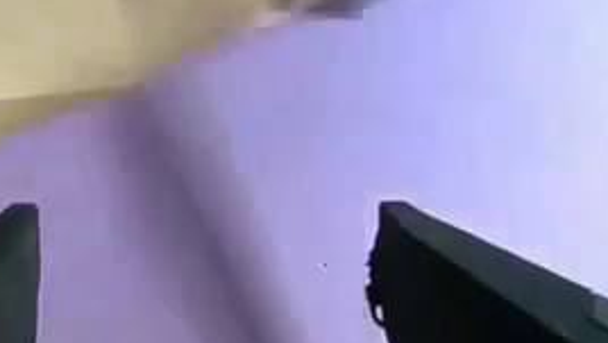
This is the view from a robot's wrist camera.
Question: From the camera, how far is pixel (407, 244), in inches? Number only.
Answer: 3.9

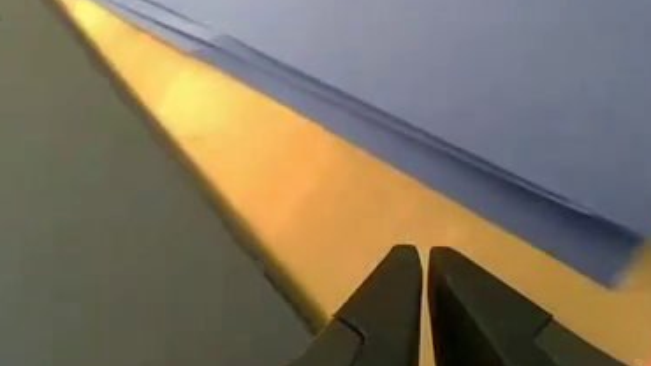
Question: From the camera, how far is pixel (384, 187), in inches? Number only.
Answer: 5.2

